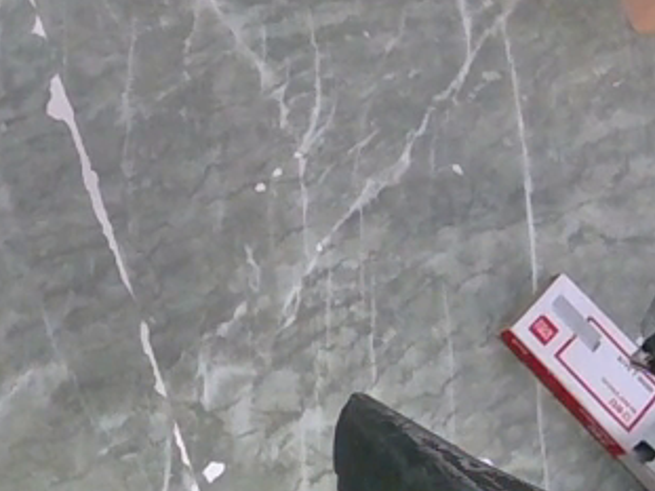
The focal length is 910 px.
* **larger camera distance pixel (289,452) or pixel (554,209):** pixel (554,209)
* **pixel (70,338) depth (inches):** 13.4
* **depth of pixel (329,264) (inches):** 15.4
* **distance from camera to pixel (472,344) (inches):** 15.9
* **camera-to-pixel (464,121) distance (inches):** 17.5
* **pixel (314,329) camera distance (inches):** 14.9
